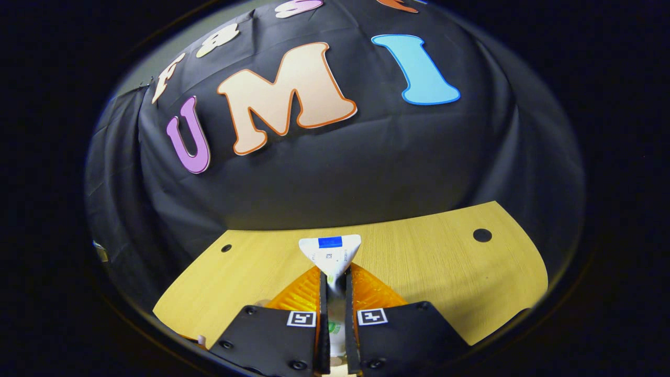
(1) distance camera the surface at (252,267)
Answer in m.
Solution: 0.414
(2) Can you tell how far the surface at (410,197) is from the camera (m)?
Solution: 0.434
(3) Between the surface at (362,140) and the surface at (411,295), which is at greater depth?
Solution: surface at (362,140)
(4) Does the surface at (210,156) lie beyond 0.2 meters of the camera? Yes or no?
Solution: yes
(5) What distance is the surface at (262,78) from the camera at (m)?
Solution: 0.317
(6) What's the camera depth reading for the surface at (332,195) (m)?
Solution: 0.467
